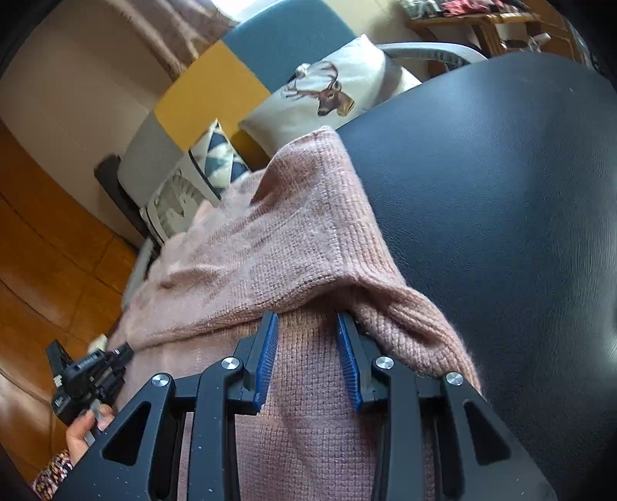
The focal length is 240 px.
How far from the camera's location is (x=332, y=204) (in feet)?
0.47

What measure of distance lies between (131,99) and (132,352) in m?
1.13

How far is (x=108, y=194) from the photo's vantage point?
33.97 inches

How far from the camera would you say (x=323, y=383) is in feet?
0.34

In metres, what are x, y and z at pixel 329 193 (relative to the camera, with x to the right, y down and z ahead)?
(0.016, -0.043, 0.150)

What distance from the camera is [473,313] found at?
9.2 cm

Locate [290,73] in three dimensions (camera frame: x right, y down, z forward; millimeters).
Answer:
(-43, -587, 584)

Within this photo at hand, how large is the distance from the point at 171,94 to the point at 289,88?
1.519 feet

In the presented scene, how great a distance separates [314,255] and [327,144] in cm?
10.9

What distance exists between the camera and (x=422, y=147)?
168mm

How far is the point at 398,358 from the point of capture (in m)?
0.09

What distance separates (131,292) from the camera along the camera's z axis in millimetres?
689

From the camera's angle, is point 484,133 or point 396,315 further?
point 484,133

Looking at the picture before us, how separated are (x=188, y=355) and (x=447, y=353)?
0.625 ft

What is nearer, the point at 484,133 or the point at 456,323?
the point at 456,323

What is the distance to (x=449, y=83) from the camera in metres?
0.19

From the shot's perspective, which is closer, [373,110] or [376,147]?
[376,147]

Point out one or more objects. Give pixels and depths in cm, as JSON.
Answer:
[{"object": "sofa", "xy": [216, 81], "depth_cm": 59.0}, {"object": "deer-print cushion", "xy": [328, 96], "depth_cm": 50.7}]
